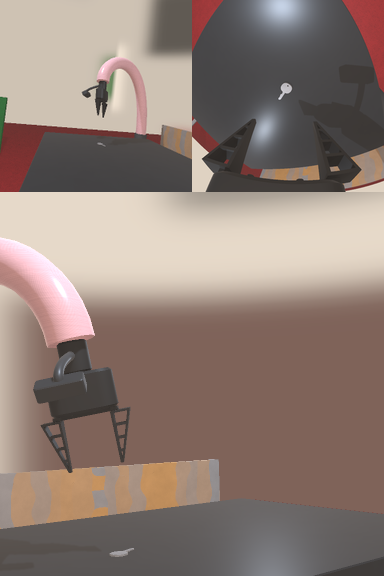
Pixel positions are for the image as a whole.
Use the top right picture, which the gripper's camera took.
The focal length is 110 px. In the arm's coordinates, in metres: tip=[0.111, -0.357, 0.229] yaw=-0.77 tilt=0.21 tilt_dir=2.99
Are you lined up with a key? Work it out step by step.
Key: pixel (285, 89)
Going straight down, the gripper lands at: (298, 80)
Offset right in the picture ≈ -0.032 m
Offset up in the picture ≈ -0.028 m
Picture right, in the arm's axes = (cos(yaw), sin(yaw)) = (cos(-0.77), sin(-0.77)) = (0.718, -0.696)
Picture up, in the arm's axes = (-sin(yaw), cos(yaw)) = (0.696, 0.718)
Move = offset right × picture right + offset up × picture up = -0.032 × (0.718, -0.696) + (-0.028) × (0.696, 0.718) = (-0.042, 0.002) m
New position = tip + move = (0.111, -0.357) + (-0.042, 0.002) = (0.069, -0.355) m
Length of the move = √((-0.042)² + 0.002²) = 0.042 m
Lined up (within 0.02 m)? 0.042 ≥ 0.02, so no
